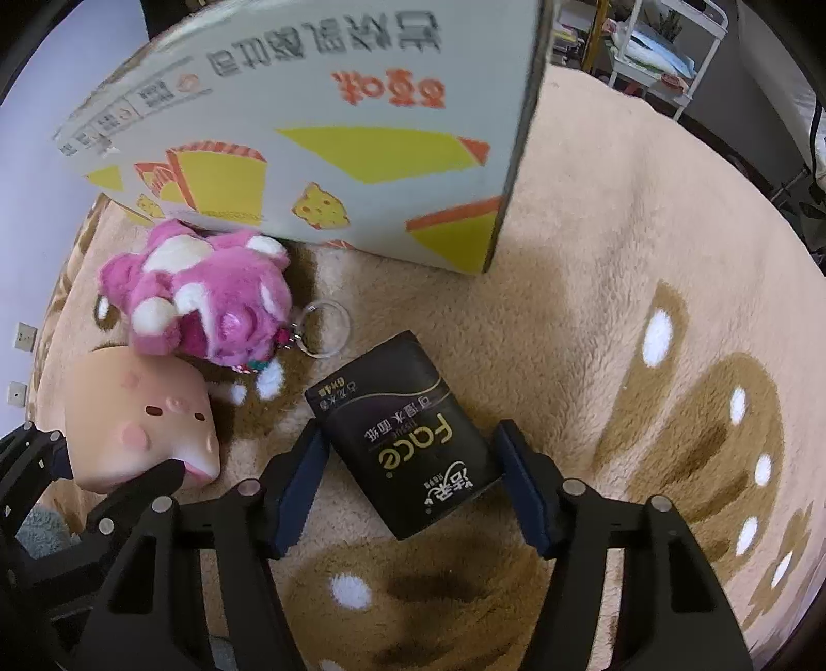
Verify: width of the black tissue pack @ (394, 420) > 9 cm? no
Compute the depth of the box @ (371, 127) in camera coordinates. about 6.4 cm
